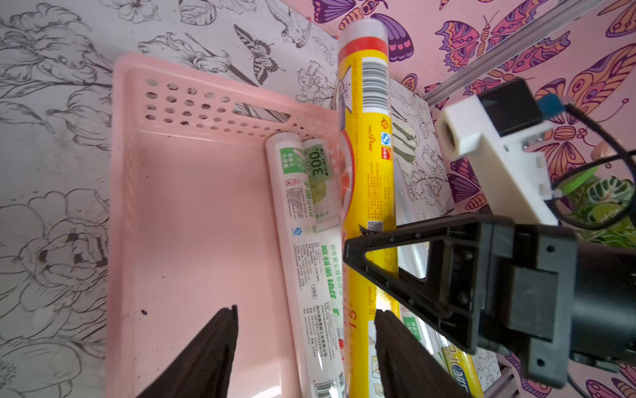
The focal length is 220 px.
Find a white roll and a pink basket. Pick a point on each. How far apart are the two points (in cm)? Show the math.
White roll: at (316, 347), depth ≈ 23.0 cm
Pink basket: at (195, 256), depth ≈ 22.4 cm
Gap across the image ≈ 15.2 cm
Depth gap = 23.0 - 22.4 = 0.6 cm
Total distance = √(gap across the image² + depth gap²) = √(15.2² + 0.6²) = 15.2 cm
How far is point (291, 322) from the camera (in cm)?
25.8
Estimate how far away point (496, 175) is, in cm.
12.8
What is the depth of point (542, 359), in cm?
9.2
